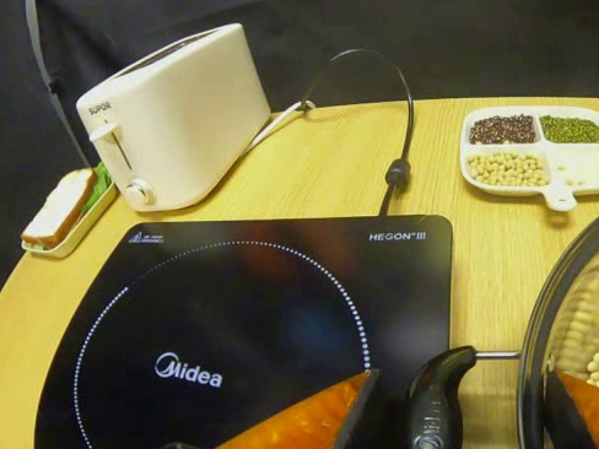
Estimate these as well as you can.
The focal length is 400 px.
### Does the camera see the black induction cooktop @ (221,323) at a greater distance than the white toaster @ (178,114)? (yes/no)
no

### How much greater is the camera distance to the spot at (511,91) than to the spot at (298,188) (metres)? Just the number.
0.075

### The spot at (440,252) is it farther from camera than the spot at (502,41)? (yes/no)
no

### What depth does the camera see the spot at (273,303) at (metres)? Just the number.
0.202

